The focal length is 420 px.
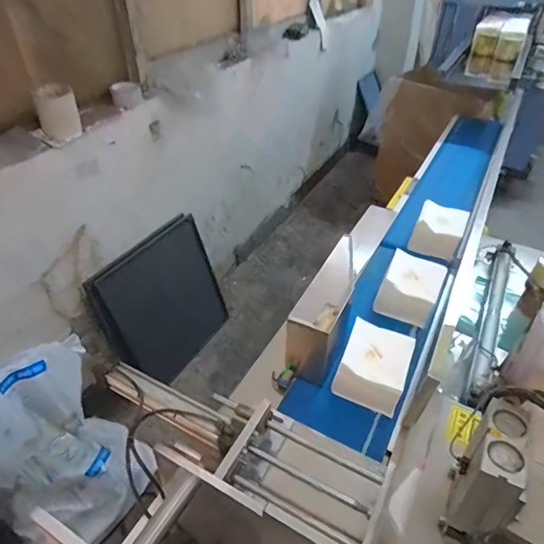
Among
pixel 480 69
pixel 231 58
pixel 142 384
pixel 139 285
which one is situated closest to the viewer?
pixel 142 384

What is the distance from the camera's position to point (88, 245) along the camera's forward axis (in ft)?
4.281

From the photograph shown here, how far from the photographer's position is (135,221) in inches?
59.42

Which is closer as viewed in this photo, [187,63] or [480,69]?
[187,63]

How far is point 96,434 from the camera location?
1.264 m

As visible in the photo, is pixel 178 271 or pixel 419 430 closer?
pixel 419 430

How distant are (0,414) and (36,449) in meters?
0.148

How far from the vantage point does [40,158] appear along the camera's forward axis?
1.068 metres

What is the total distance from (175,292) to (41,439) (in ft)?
2.148

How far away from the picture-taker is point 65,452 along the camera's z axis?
1192 mm

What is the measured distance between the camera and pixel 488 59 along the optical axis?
224.6 cm

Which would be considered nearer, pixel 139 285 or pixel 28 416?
pixel 28 416

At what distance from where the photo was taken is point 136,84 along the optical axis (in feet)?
4.505

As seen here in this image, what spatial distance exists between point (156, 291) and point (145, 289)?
0.042m

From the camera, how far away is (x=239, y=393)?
815 mm

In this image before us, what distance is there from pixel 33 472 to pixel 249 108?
1.565 m

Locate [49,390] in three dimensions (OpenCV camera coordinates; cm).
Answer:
(-62.1, 33.1, 117.5)

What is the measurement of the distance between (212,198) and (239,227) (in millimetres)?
308

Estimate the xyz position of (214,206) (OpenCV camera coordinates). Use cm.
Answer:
(-25.8, -29.8, 190.4)

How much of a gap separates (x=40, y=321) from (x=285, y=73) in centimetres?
147.7

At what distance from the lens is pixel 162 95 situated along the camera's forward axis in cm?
139.8

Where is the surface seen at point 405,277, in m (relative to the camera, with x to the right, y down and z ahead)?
(0.296, 0.011, 0.935)

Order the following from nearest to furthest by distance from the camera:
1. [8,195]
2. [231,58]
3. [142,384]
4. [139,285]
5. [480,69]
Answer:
[142,384] → [8,195] → [139,285] → [231,58] → [480,69]
